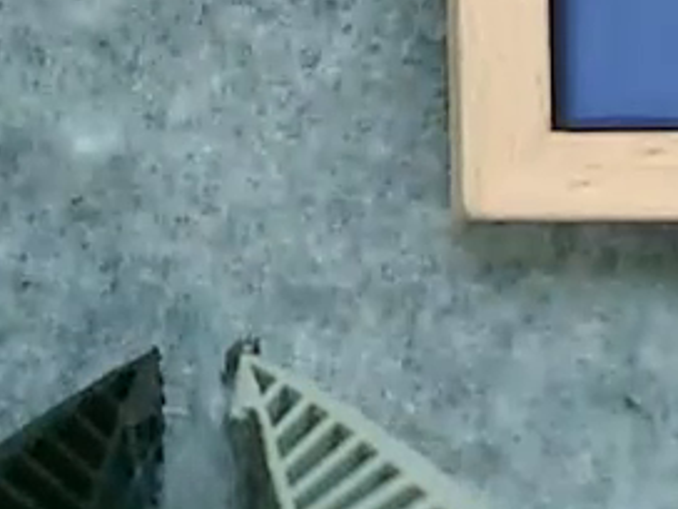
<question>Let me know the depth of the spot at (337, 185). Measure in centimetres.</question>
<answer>About 13.0 centimetres</answer>
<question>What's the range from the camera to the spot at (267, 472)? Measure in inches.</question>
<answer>About 4.2 inches</answer>
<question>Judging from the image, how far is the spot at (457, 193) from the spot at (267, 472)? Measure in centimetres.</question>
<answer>About 3.7 centimetres</answer>
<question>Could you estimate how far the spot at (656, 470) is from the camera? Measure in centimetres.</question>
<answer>About 13.1 centimetres</answer>
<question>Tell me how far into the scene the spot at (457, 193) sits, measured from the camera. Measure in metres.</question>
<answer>About 0.124 metres</answer>
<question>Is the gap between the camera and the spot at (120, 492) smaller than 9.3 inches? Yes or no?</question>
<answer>Yes</answer>
